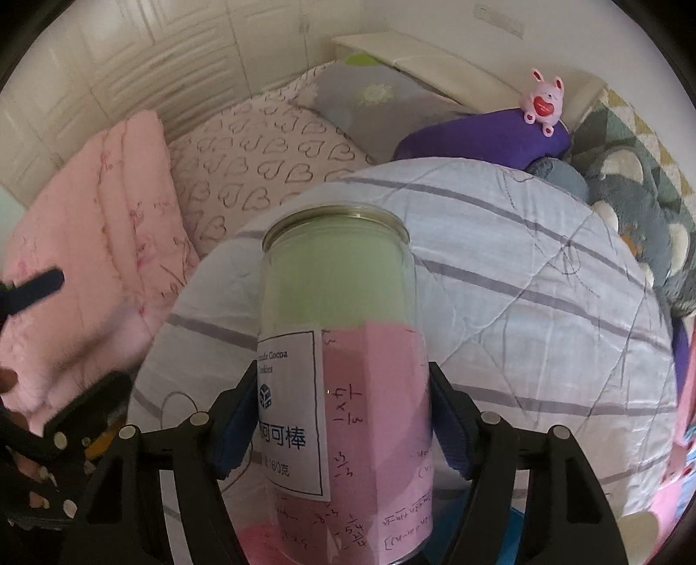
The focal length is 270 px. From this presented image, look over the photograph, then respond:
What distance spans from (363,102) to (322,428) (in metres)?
0.907

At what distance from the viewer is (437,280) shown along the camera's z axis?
0.497 feet

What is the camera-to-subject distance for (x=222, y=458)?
0.061 metres

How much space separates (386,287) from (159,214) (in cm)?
62.7

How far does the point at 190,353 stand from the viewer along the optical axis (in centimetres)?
14.0

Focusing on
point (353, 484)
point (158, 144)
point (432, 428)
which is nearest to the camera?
point (353, 484)

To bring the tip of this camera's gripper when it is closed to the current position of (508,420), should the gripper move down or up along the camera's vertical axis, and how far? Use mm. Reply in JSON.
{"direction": "down", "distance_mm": 35}

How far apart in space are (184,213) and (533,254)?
0.872 meters

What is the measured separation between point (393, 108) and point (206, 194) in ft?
2.081

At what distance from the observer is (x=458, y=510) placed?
0.093m

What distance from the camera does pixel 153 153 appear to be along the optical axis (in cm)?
56.9

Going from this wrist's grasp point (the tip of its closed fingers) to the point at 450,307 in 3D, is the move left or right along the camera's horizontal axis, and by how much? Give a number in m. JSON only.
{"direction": "right", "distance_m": 0.060}

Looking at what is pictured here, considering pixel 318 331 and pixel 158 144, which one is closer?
pixel 318 331

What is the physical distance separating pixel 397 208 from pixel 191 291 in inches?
5.82

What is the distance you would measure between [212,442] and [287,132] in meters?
0.979

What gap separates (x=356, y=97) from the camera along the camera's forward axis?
2.297ft

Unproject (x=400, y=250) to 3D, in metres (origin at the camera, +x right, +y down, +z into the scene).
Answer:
(0.022, -0.018, 0.102)

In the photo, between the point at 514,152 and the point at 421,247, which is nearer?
the point at 421,247

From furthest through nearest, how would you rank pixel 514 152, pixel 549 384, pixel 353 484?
pixel 514 152 > pixel 549 384 > pixel 353 484

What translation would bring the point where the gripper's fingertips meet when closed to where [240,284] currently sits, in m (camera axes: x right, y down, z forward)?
(-0.063, -0.045, 0.024)

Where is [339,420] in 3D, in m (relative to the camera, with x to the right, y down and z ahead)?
(-0.001, 0.035, 0.070)

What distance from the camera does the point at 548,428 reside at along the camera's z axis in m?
0.118

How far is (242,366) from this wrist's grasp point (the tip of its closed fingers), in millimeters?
56

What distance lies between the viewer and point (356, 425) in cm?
7.0

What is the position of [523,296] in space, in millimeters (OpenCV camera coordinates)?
(117, -1, 147)

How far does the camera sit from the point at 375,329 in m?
0.081

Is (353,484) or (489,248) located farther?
(489,248)
